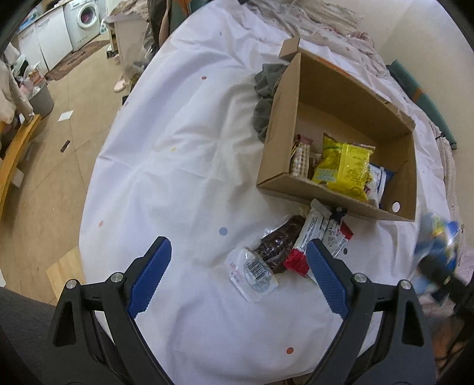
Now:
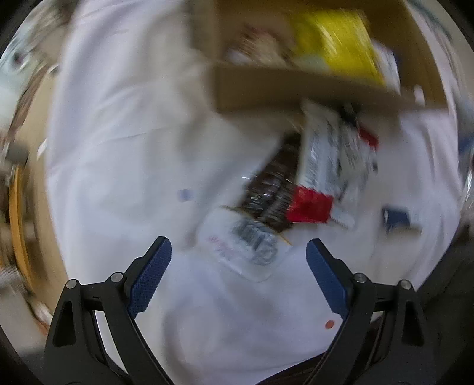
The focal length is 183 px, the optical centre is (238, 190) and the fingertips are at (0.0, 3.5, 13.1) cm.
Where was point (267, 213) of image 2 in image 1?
[271, 259]
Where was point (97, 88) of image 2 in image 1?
[174, 117]
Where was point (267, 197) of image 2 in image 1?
[273, 250]
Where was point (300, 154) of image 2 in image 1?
[301, 231]
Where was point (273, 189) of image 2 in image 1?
[279, 246]
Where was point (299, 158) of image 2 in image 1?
[300, 233]
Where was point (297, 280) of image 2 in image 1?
[276, 309]
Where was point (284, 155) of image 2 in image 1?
[290, 229]
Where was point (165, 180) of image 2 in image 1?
[213, 217]
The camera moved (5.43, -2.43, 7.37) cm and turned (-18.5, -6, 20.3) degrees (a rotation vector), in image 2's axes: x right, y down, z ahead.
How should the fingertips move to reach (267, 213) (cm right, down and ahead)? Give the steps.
Match in image 1: (271, 259)
Lens distortion: too large to triangulate
Depth by eye ≈ 13.9 cm
Right of the camera = (x - centre x) * depth / focal length = (267 - 238) * 13.9 / 183 = 2.2 cm
Down from the camera = (y - centre y) * depth / focal length = (213 - 190) * 13.9 / 183 = 1.7 cm
From the fingertips = (right, down, depth) - fingertips = (2.2, 1.7, 13.9) - (0.0, 3.5, 13.1) = (2.2, -1.8, 0.8) cm
Between the fingers? maybe
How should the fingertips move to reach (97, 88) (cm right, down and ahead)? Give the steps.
Match in image 1: (174, 117)
Lens distortion: too large to triangulate
Depth by eye ≈ 15.3 cm
Right of the camera ≈ -17.9 cm
Down from the camera ≈ -12.9 cm
From the fingertips = (right, down, depth) - fingertips = (-17.9, -12.9, 15.3) - (0.0, 3.5, 13.1) = (-17.9, -16.4, 2.2) cm
Between the fingers? no
